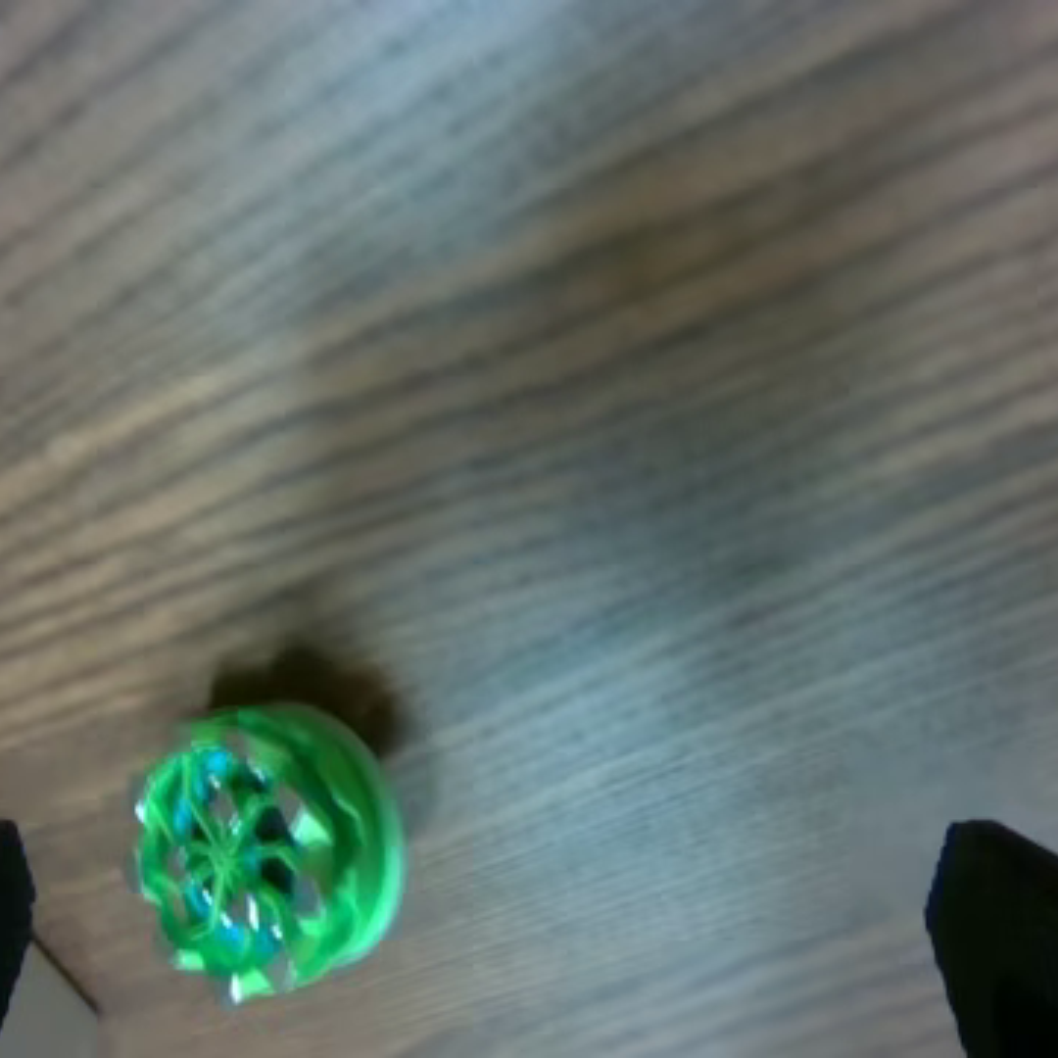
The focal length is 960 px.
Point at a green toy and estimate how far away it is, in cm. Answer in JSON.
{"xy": [268, 850], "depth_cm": 16.9}
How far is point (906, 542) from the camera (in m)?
0.168
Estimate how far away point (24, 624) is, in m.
0.195
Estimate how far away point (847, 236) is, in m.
0.149
